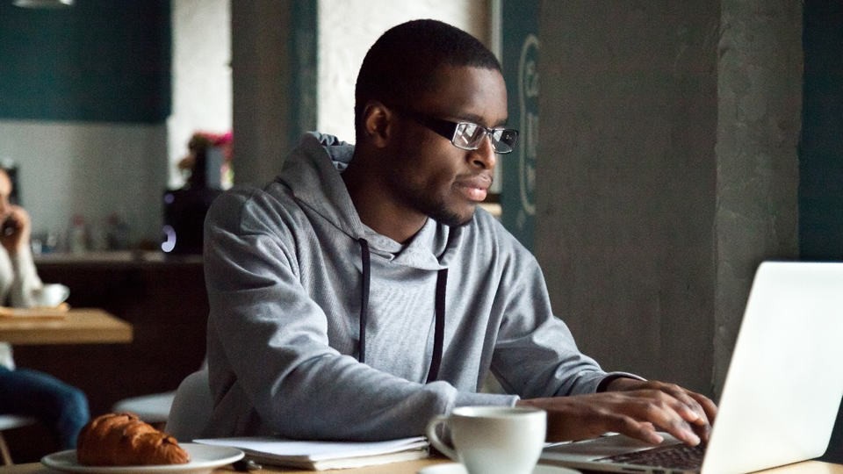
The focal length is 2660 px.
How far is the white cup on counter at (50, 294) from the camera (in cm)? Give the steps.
Edge pixels: (35, 295), (69, 295)
Physical size ≈ 7.7 cm
Size in the image = 69 - 35 = 34 px
Distance from the camera = focal length × physical size / size in the image = 2660 × 7.7 / 34 = 602.4 cm
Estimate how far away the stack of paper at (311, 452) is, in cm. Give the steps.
Edge pixels: (195, 442), (428, 442)
Physical size ≈ 22.6 cm
Size in the image = 428 - 195 = 233 px
Distance from the camera = focal length × physical size / size in the image = 2660 × 22.6 / 233 = 258.0 cm
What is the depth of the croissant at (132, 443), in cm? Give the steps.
Edge pixels: (76, 455), (188, 454)
Physical size ≈ 10.4 cm
Size in the image = √((188 - 76)² + (455 - 454)²) = 112 px
Distance from the camera = focal length × physical size / size in the image = 2660 × 10.4 / 112 = 247.0 cm
